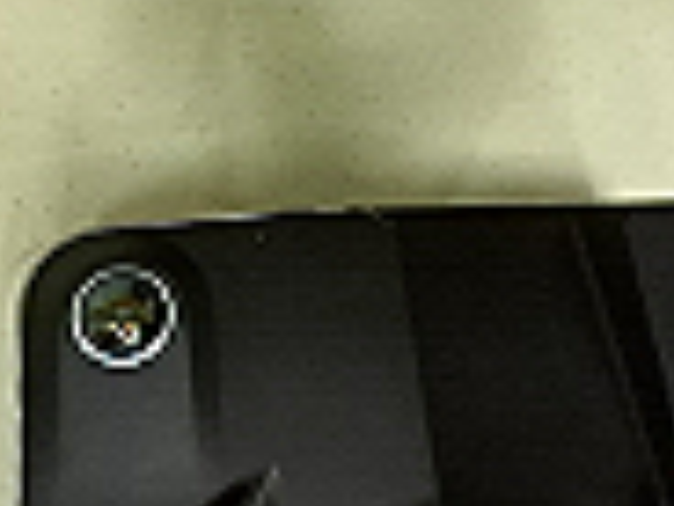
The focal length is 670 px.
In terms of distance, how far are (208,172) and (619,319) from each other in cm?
43.1

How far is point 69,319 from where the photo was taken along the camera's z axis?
0.367m

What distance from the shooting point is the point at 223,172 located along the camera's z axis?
0.715 m

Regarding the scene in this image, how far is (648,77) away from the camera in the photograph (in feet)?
3.021

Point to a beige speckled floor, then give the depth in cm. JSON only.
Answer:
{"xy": [135, 69], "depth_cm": 70.2}

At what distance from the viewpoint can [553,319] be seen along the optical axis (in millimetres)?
504

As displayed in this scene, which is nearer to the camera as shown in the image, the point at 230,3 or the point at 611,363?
the point at 611,363

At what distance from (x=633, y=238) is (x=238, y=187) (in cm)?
40.3

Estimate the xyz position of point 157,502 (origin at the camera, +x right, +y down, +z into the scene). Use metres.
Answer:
(-0.095, 0.133, 0.368)

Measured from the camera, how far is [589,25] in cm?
89.8

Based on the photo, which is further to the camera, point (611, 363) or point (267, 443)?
point (611, 363)

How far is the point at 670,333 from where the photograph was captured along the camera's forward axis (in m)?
0.486

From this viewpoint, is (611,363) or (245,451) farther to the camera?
(611,363)

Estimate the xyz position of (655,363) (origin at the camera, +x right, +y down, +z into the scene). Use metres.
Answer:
(0.233, 0.081, 0.479)

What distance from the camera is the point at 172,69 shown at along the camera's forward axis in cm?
71.4

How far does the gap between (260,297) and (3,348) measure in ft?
1.129

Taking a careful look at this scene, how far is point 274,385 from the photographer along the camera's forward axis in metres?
0.395

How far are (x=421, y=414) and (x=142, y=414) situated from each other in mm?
162
